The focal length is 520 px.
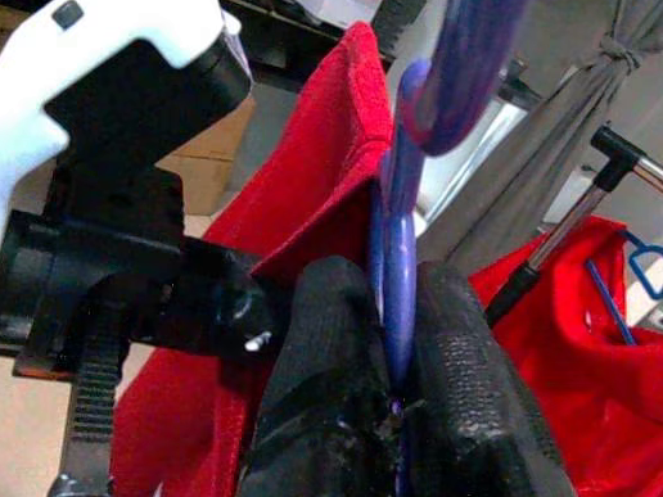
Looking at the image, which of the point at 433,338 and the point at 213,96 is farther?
the point at 213,96

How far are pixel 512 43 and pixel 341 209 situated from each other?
0.062 meters

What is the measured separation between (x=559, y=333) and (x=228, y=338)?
0.490 meters

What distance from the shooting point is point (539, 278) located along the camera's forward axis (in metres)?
0.600

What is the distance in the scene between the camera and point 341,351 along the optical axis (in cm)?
6.5

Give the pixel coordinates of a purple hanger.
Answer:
(404, 242)

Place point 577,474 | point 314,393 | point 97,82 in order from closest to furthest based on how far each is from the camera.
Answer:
point 314,393 < point 97,82 < point 577,474

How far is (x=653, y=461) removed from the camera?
17.01 inches

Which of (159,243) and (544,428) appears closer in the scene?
(544,428)

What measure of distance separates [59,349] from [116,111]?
0.069m

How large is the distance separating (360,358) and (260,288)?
90 millimetres

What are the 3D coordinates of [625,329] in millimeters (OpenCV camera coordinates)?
(300, 82, 522)

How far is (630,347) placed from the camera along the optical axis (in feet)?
1.576

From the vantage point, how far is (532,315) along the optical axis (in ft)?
1.993

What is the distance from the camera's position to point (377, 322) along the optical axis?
0.241ft

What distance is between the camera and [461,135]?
0.063 metres

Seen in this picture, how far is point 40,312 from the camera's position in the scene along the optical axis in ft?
0.424

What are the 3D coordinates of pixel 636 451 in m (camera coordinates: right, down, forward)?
(0.267, 0.178, 0.447)
